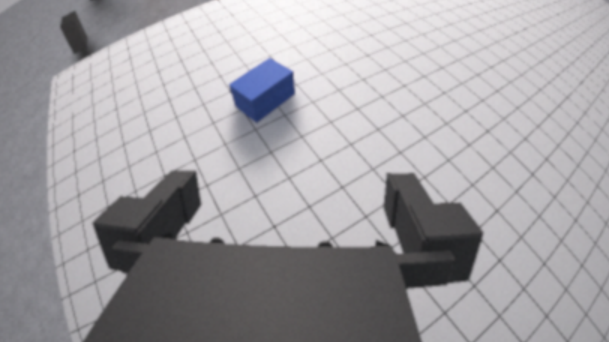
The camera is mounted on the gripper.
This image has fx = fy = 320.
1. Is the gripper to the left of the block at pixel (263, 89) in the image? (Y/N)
N
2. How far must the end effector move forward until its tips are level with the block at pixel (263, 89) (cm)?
14.8 cm
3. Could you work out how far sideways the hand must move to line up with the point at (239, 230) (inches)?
Left by 1.9 in
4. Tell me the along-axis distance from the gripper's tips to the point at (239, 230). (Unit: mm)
62 mm
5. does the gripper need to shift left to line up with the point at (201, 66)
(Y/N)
Y
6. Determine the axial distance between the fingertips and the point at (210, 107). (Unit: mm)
173 mm
